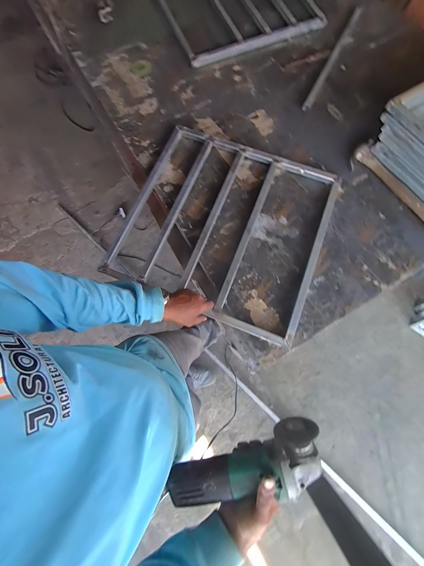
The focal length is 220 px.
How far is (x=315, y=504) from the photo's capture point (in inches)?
42.33

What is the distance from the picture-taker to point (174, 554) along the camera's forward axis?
32.5cm

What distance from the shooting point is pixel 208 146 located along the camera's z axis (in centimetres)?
70.5

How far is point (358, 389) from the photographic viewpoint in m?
1.188

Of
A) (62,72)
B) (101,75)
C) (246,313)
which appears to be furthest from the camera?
(62,72)

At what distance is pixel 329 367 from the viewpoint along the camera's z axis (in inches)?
48.24

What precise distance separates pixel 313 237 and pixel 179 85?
28.59 inches

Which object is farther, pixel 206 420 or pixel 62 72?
pixel 62 72

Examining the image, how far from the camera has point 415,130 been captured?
572 millimetres

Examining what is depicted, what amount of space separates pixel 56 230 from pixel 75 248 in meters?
0.165

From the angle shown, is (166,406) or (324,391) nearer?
(166,406)

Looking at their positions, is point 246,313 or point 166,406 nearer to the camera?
point 166,406

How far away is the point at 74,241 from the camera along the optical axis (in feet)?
4.860

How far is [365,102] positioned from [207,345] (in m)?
1.140

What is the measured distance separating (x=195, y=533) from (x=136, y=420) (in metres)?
0.224

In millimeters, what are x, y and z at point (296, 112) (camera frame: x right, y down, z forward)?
(289, -582, 756)

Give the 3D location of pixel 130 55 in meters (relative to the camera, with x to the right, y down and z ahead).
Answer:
(-0.301, -0.836, 0.813)

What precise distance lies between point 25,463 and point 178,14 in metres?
1.394

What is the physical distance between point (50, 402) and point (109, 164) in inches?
69.26

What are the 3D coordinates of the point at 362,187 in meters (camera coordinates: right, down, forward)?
(0.469, -0.298, 0.689)

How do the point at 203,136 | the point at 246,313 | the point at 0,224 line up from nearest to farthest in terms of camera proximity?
1. the point at 246,313
2. the point at 203,136
3. the point at 0,224

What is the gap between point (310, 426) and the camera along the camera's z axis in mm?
366

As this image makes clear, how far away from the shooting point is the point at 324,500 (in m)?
1.046
